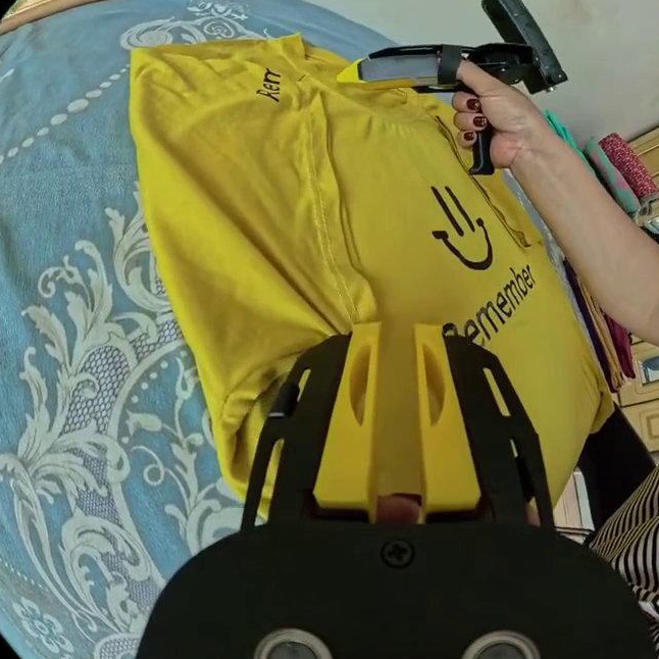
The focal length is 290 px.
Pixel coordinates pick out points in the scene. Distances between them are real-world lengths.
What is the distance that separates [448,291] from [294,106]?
0.322 metres

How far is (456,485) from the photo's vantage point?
0.192 feet

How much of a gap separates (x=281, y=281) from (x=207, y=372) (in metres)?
0.091

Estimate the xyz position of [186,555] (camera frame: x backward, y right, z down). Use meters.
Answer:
(-0.146, -0.106, 0.145)

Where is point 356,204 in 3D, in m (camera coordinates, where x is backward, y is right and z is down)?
(-0.318, 0.027, -0.146)

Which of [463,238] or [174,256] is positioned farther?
[463,238]

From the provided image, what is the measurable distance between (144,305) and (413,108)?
60.2 centimetres

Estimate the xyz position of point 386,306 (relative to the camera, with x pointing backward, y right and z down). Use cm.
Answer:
(-29.2, 5.8, -2.4)

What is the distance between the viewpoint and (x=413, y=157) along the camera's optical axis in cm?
42.2

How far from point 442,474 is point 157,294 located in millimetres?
215

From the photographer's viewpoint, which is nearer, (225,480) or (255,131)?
(225,480)

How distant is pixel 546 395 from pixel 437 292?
1.004ft

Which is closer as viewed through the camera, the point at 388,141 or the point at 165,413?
the point at 165,413

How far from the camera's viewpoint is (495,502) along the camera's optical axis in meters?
0.052

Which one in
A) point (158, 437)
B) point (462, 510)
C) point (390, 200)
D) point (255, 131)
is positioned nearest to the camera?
point (462, 510)

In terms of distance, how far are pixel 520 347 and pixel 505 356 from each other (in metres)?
0.064

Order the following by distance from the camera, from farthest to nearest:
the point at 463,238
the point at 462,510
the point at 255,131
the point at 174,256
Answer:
the point at 463,238
the point at 255,131
the point at 174,256
the point at 462,510

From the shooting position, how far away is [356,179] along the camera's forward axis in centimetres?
33.2

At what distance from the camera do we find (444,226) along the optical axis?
399 millimetres

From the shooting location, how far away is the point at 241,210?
235 millimetres

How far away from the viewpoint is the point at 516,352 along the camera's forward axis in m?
0.393

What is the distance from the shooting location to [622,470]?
0.445 metres

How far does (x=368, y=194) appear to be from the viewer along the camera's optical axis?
33.4 cm
